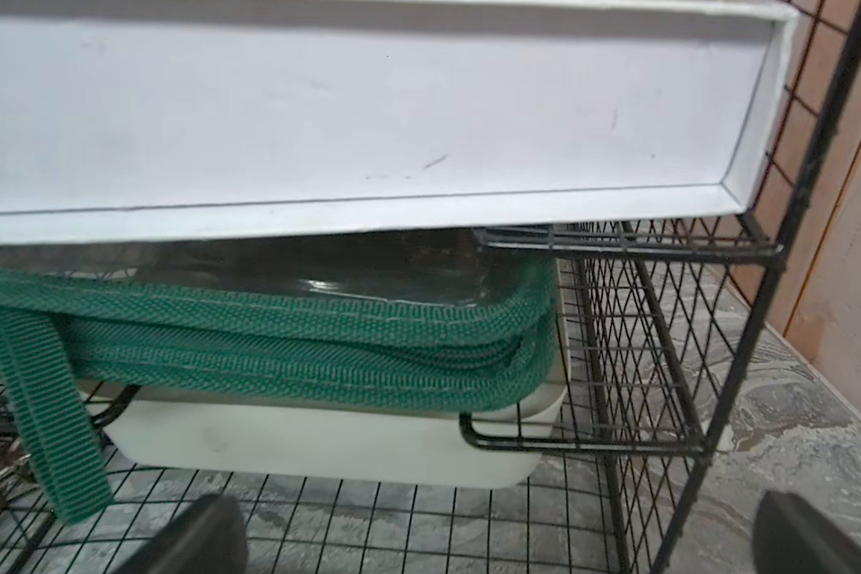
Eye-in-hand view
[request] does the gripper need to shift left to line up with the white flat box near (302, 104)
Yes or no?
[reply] Yes.
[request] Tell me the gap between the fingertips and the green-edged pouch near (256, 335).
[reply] About 8.7 centimetres.
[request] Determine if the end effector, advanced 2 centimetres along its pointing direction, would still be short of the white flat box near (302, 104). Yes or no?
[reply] Yes.
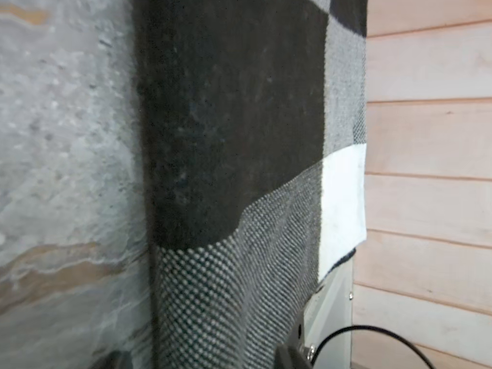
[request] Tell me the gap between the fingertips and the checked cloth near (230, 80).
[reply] About 7.5 centimetres.
